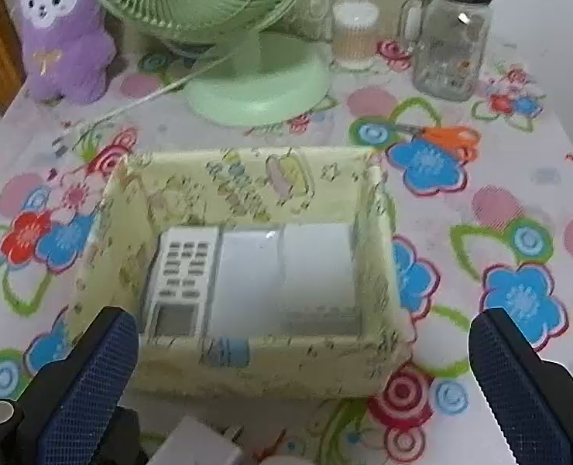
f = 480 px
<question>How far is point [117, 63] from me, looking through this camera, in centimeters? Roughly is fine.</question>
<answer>60</answer>
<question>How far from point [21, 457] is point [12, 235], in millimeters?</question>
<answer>436</answer>
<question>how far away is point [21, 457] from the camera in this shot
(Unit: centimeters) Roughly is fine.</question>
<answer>7</answer>
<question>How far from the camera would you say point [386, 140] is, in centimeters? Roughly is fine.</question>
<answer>48</answer>
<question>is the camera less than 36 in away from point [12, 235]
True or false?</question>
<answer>True</answer>
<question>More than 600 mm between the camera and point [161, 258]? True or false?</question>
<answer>False</answer>
